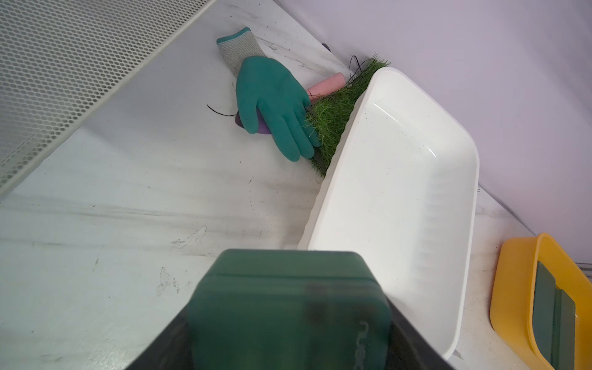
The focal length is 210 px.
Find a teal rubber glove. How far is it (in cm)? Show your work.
Location: (270, 91)
Edges: (262, 56), (286, 157)
Apparent size = sqrt((286 - 262)^2 + (157 - 56)^2) = 104 px
Physical size: about 16.2 cm
Distance = focal length * physical size / apparent size = 210 * 16.2 / 104 = 32.7 cm
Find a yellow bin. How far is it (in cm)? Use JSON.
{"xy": [523, 251], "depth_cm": 44.2}
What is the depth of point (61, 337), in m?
0.207
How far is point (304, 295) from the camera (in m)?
0.066
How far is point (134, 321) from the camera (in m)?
0.230
